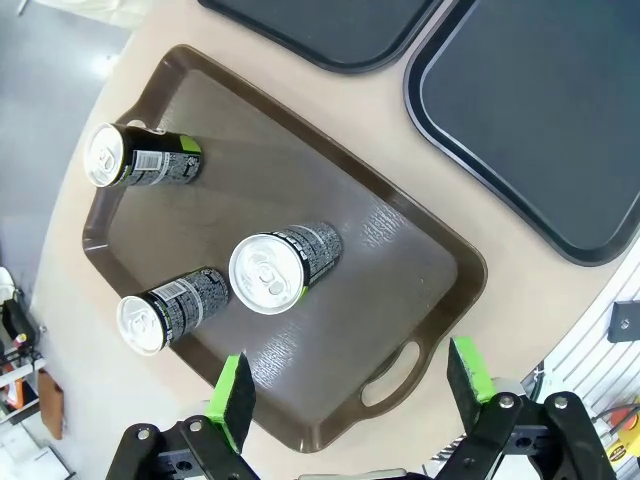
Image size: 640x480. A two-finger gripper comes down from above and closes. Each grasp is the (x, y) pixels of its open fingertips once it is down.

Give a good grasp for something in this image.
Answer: [[309, 146], [327, 120]]

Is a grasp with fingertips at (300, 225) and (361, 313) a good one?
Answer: No

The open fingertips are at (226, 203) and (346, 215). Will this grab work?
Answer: No

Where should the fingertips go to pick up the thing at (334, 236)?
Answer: [[254, 220], [309, 308]]

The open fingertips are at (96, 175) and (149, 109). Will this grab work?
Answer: Yes

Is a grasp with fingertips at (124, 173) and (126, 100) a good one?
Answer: No

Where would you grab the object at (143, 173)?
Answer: [[125, 197], [132, 114]]

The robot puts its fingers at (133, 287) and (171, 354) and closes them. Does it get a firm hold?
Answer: Yes

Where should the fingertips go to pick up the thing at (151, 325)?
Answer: [[142, 277], [181, 350]]

